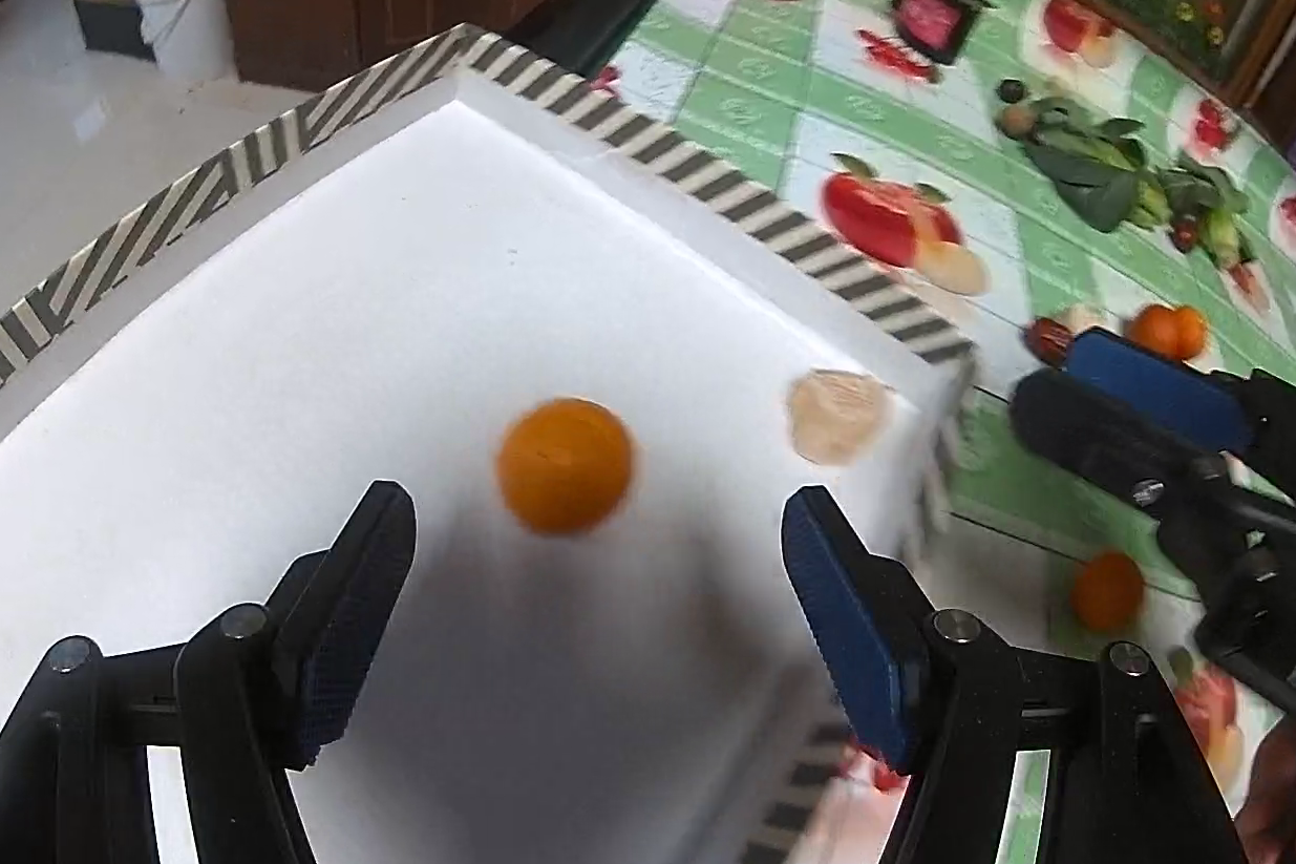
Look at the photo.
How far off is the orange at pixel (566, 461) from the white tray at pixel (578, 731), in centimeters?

7

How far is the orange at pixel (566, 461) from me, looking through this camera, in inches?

6

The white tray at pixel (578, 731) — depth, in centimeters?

13

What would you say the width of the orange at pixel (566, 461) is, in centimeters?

3

